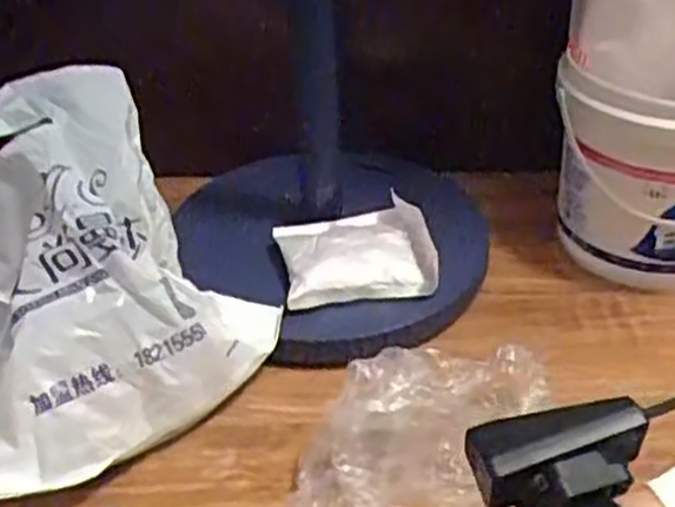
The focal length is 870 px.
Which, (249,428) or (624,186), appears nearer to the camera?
(249,428)

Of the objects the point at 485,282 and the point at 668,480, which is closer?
the point at 668,480

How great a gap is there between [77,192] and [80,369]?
0.131m

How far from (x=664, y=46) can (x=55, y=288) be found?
22.57 inches

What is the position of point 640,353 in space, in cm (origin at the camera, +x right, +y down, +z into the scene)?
(26.1, 8.6, 75.1)

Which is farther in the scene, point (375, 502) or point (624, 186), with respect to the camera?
point (624, 186)

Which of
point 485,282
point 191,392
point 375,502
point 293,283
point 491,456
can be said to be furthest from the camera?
point 485,282

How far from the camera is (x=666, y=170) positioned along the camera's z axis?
0.741 meters

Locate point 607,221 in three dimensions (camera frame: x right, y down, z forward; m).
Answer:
(0.246, -0.030, 0.795)

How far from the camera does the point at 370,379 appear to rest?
24.56 inches

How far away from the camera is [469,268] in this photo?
81.3 cm

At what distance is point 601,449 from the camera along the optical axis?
1.140ft

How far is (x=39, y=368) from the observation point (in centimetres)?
62.1

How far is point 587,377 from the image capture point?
0.714m

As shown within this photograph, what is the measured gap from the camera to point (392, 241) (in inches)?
30.87

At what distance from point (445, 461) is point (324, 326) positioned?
0.620 ft

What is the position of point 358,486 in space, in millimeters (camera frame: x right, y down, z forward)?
(14, 159, 590)

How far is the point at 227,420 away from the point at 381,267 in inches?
7.33

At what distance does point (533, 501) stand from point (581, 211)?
20.17 inches

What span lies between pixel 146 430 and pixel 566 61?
487 millimetres

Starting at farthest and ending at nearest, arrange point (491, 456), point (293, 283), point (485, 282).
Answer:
point (485, 282) > point (293, 283) > point (491, 456)

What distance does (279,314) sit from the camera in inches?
28.51

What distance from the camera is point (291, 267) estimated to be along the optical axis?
29.00 inches
